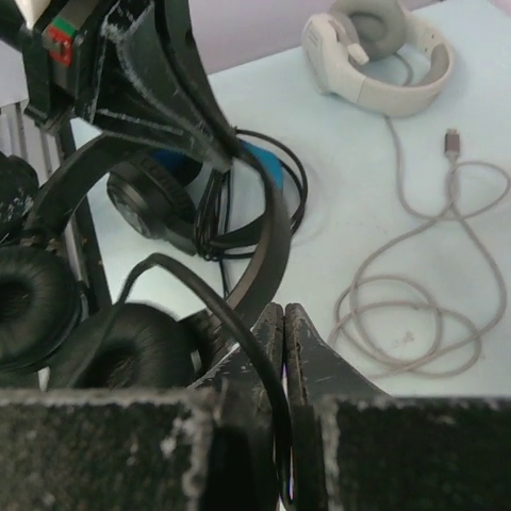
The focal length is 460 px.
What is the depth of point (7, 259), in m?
0.239
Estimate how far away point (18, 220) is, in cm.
43.3
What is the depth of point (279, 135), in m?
0.619
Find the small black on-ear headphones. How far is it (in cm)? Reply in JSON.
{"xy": [14, 327], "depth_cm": 22.3}
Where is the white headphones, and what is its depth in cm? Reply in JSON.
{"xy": [390, 29], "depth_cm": 64.4}
